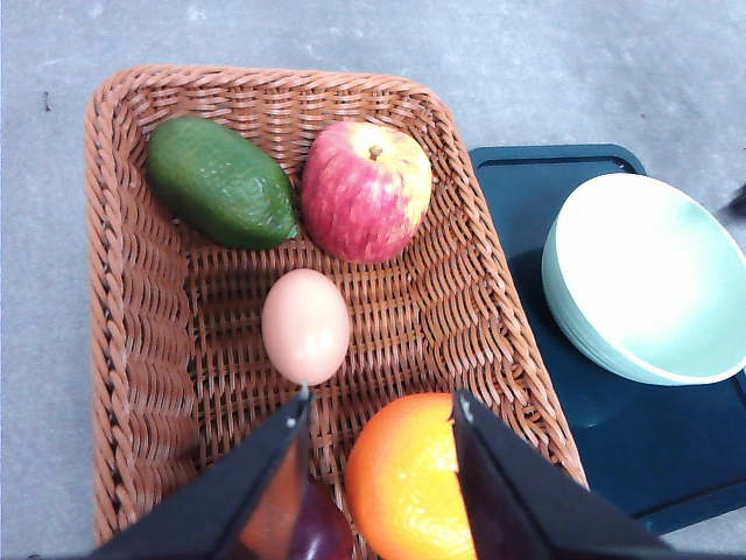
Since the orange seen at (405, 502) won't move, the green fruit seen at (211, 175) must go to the right in the image to meet it.
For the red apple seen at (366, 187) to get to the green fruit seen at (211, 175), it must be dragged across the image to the left.
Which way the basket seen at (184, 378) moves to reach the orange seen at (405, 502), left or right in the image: right.
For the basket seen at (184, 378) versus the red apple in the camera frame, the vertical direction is down.
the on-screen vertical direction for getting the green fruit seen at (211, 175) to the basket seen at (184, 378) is down
